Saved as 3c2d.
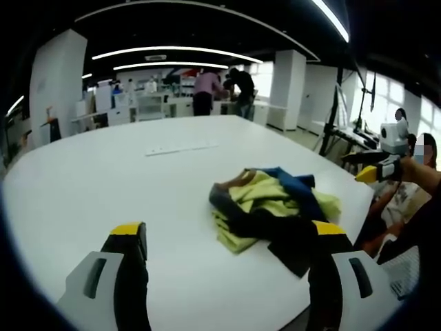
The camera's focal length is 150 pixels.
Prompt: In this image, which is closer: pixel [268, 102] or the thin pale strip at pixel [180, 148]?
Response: The thin pale strip at pixel [180, 148]

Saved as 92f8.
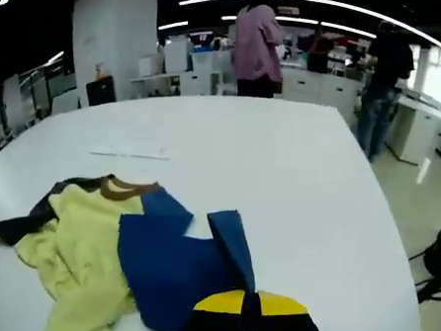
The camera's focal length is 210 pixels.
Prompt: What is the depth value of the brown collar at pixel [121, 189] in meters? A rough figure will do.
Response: Approximately 0.4 m

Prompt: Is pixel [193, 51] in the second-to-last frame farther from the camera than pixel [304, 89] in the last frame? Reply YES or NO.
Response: YES

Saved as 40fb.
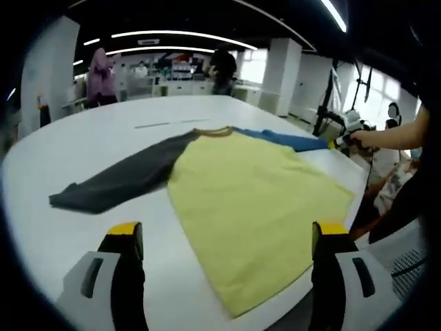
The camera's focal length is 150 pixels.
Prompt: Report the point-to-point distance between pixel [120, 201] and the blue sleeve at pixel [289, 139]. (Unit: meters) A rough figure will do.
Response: Approximately 0.5 m

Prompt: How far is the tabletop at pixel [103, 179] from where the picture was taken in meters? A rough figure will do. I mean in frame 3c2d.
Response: Approximately 0.3 m

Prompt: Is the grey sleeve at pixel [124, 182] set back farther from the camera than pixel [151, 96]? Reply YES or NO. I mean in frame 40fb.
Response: NO

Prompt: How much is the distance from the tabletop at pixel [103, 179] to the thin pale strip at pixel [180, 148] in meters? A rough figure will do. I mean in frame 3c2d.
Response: Approximately 0.3 m

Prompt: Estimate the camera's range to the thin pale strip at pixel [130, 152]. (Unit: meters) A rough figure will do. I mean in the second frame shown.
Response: Approximately 0.5 m

